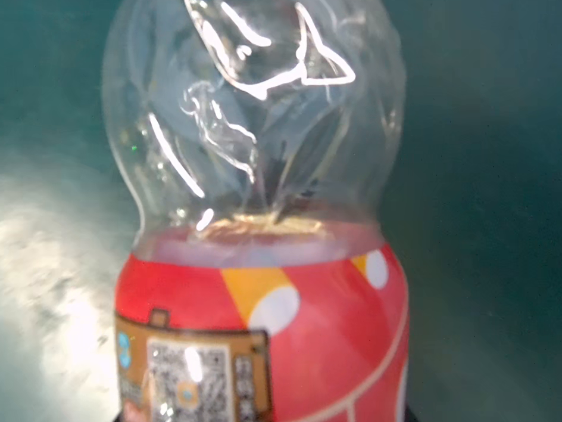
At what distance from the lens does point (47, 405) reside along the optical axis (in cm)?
14.1

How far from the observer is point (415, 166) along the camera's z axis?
0.127 metres

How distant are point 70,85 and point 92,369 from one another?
0.090 m

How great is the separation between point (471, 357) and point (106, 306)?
12.0 centimetres

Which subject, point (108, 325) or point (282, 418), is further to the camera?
point (108, 325)

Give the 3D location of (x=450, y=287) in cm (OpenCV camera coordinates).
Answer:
(5.3, 2.2, 13.4)

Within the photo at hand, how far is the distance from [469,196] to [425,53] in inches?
1.70

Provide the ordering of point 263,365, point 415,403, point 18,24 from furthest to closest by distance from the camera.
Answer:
point 415,403 → point 18,24 → point 263,365

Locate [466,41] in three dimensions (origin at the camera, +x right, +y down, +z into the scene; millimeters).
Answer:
(56, -48, 121)

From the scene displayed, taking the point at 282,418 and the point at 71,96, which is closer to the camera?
the point at 282,418

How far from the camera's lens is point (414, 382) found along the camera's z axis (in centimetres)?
13.9

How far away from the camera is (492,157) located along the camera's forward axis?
12.7 centimetres

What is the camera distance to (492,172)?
0.128m

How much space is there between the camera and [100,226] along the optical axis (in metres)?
0.130

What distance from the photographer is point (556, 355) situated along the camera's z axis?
5.42 inches

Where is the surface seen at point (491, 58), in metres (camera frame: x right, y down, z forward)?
(0.063, -0.044, 0.122)

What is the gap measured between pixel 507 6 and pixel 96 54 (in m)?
0.127

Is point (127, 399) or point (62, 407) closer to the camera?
point (127, 399)

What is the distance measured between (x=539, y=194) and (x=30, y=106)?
0.536ft

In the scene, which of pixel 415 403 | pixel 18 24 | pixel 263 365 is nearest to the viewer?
pixel 263 365

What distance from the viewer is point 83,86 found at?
123 millimetres

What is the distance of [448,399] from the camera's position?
0.459ft

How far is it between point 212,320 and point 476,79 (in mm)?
108
